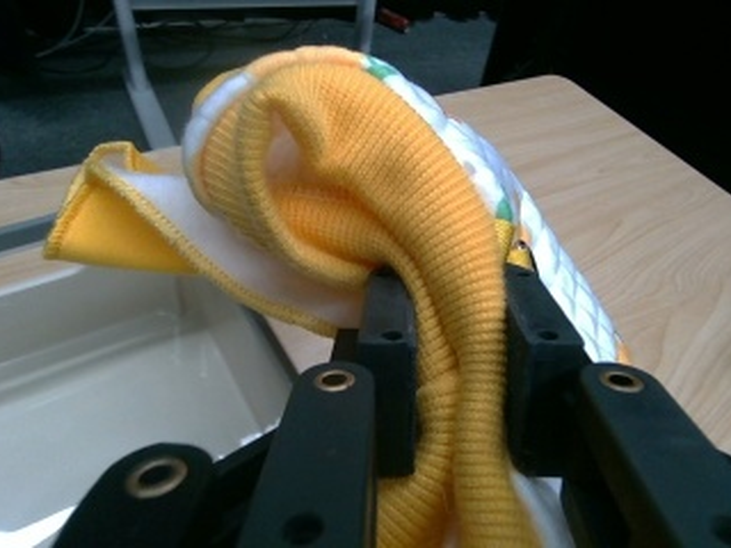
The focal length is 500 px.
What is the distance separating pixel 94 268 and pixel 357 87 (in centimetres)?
23.2

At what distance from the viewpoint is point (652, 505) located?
0.048 meters

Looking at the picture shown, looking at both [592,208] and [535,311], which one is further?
[592,208]

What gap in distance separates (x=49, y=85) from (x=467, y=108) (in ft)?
4.863

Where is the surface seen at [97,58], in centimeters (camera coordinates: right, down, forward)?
(-85.8, -69.4, 164.6)

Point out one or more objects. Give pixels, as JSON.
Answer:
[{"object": "shallow clear bin", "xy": [53, 377]}, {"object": "yellow ribbed band", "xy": [373, 172]}]

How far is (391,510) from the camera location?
8.2cm

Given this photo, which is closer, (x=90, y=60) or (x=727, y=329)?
(x=727, y=329)

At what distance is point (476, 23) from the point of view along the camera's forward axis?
230.9 cm

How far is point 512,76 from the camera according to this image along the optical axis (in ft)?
4.536

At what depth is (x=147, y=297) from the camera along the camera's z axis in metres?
0.297

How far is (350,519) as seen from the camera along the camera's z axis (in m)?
0.049

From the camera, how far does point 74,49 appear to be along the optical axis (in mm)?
1660

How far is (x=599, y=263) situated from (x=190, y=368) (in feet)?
1.053

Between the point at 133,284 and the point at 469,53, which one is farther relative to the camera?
the point at 469,53

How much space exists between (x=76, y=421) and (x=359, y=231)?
0.238 m

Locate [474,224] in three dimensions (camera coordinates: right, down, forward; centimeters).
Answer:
(2.0, -0.9, 8.8)

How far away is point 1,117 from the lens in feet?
4.599
